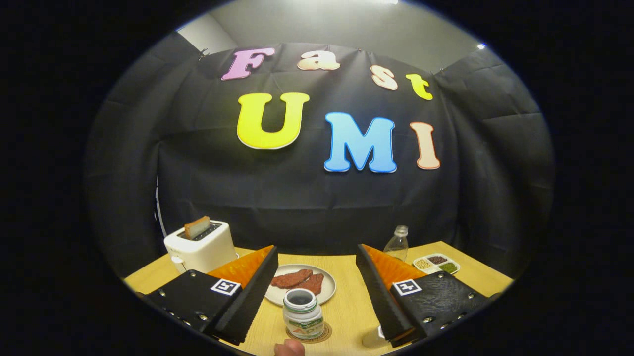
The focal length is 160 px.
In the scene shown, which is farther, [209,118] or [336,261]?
[209,118]

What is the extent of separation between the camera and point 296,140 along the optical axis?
24.38 inches

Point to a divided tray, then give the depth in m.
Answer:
[437, 263], 0.372 m

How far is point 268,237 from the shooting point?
1.969ft

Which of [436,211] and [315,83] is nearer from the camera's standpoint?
[315,83]

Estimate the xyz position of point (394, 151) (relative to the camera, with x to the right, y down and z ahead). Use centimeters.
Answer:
(33.2, -17.4, 67.6)

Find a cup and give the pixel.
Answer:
(372,338)

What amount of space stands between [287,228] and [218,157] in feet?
1.454

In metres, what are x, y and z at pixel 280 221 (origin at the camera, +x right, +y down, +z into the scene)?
(-0.160, 0.166, 0.605)

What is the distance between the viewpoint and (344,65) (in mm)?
667

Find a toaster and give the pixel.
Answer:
[200, 245]

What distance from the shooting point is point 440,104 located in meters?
0.750

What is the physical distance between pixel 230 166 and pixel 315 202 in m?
0.386

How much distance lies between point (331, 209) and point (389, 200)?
263 millimetres

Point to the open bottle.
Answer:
(302,315)

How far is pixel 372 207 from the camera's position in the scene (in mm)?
654

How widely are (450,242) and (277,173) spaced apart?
1104 mm

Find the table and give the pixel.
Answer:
(348, 306)

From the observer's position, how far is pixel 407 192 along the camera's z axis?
2.232ft

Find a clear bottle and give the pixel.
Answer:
(397,243)

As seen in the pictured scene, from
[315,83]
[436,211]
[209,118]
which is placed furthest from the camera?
[436,211]

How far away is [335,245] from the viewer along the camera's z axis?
0.630 meters

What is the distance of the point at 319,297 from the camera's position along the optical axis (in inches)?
11.77
